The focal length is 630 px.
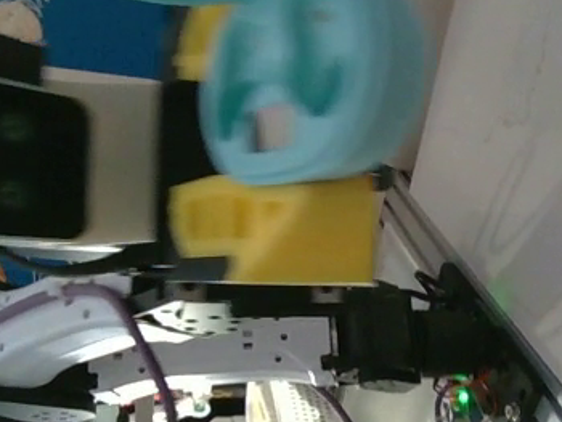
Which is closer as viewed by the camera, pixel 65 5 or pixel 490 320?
pixel 490 320

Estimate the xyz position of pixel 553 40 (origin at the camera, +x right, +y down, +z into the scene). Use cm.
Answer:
(21.5, -13.5, 48.5)

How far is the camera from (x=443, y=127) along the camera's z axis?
67.5 centimetres

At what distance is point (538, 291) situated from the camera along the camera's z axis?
473 mm

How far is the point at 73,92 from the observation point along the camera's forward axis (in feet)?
0.675

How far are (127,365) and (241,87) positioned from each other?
401 mm

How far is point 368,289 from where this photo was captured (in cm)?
51.7

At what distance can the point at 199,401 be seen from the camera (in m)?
1.399

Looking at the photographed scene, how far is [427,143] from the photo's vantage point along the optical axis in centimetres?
71.2

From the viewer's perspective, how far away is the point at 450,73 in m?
0.667

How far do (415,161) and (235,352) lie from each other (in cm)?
37.3

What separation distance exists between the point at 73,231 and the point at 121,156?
32mm

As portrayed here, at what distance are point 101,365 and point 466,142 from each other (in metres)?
0.393

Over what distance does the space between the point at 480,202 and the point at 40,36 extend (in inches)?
18.74

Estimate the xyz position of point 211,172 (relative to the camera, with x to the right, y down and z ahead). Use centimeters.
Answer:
(-2.1, -1.1, 19.8)

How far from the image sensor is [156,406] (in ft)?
3.322

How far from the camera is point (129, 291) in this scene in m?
0.359

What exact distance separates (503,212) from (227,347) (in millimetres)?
263

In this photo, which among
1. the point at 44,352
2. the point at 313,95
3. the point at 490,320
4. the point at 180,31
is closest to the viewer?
the point at 313,95

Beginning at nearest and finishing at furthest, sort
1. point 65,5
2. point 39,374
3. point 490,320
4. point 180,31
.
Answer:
1. point 180,31
2. point 39,374
3. point 490,320
4. point 65,5

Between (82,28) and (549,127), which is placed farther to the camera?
(82,28)

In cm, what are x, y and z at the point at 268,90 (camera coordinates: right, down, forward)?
(-0.2, -2.3, 12.4)

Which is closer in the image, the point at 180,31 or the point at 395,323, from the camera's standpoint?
the point at 180,31
